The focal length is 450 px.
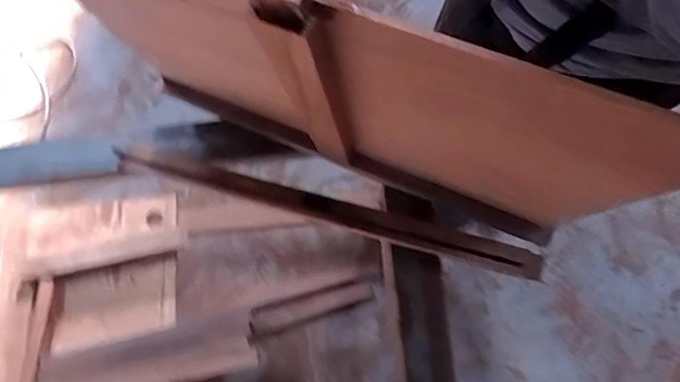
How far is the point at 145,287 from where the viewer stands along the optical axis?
1.041 meters

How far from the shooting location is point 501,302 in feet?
3.892

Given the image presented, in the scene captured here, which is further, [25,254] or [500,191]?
[25,254]

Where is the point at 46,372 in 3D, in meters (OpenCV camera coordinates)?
(-0.638, 0.394, 0.986)

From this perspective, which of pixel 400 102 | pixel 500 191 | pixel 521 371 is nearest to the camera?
pixel 400 102

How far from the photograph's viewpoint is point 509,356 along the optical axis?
3.661 ft

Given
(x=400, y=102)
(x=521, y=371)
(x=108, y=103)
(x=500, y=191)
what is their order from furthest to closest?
(x=108, y=103) → (x=521, y=371) → (x=500, y=191) → (x=400, y=102)

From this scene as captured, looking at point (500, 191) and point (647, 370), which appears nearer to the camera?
point (500, 191)

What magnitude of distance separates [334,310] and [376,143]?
86.0 cm

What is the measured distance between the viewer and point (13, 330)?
1035 mm

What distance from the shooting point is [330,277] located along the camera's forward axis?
119.7 cm

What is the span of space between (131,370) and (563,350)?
39.67 inches

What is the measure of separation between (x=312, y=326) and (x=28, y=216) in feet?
2.507

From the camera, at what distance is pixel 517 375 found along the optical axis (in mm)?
1102

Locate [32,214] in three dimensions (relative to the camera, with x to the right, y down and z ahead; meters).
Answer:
(-0.765, 0.060, 1.127)

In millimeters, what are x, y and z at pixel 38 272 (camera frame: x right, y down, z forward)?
(-687, 185, 1034)

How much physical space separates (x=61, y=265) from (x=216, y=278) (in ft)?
1.261

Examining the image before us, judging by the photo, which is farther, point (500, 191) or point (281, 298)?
point (281, 298)

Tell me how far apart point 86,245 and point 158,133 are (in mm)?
643

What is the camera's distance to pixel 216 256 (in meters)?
1.298

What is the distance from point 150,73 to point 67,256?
64.2 cm

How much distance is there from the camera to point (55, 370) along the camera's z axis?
0.986m

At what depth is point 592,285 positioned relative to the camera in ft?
3.760
